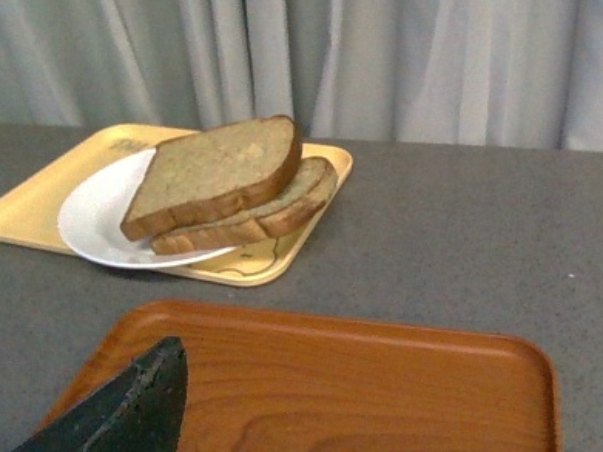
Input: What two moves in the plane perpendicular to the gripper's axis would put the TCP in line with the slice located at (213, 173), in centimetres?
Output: 15.0 centimetres to the left, then 14.3 centimetres down
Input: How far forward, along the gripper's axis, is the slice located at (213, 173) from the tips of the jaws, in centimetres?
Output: 36.4 centimetres
